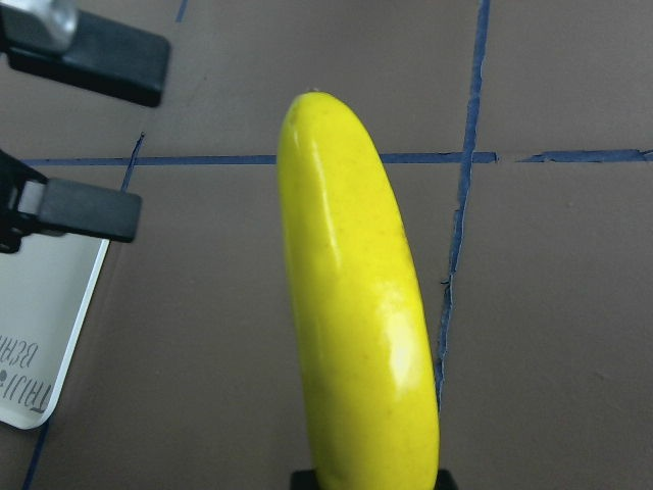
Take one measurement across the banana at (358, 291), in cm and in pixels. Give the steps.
Actual span ≈ 3.6 cm
Endpoints: (291, 301), (417, 284)
Apparent span = sqrt((417 - 291)^2 + (301 - 284)^2) = 127 px
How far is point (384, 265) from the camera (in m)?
0.13
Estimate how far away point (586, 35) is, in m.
0.40
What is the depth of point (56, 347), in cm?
52.8
